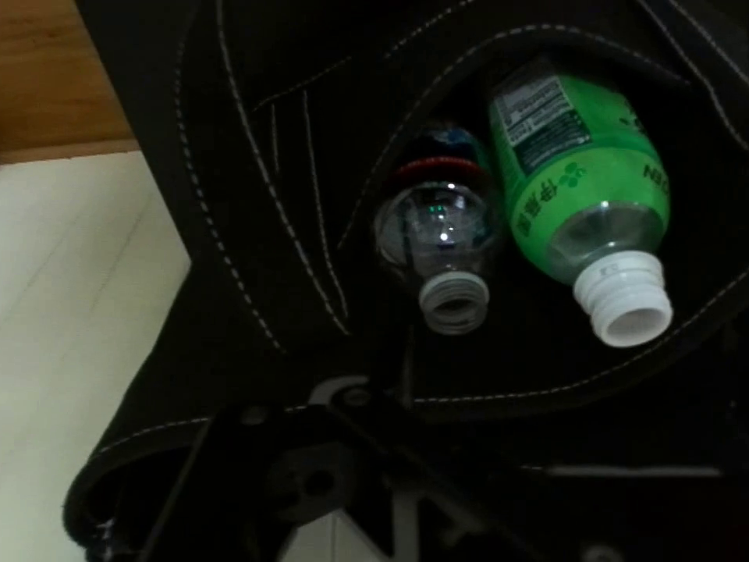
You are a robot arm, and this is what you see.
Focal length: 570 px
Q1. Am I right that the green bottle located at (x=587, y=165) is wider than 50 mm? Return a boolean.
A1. true

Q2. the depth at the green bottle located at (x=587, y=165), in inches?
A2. 8.3 in from the camera.

